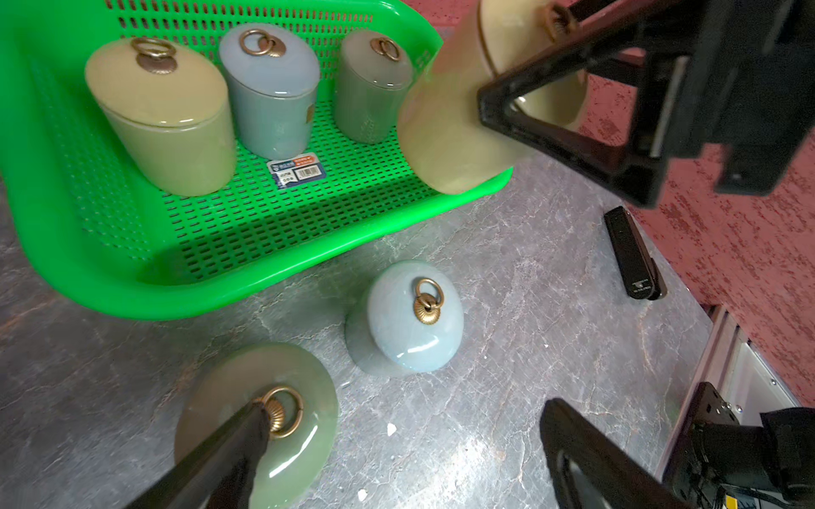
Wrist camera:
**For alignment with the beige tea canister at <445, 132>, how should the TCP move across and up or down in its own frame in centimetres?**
Right: 2.3 centimeters and up: 7.2 centimeters

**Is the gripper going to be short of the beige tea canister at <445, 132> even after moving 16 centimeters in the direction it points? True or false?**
False

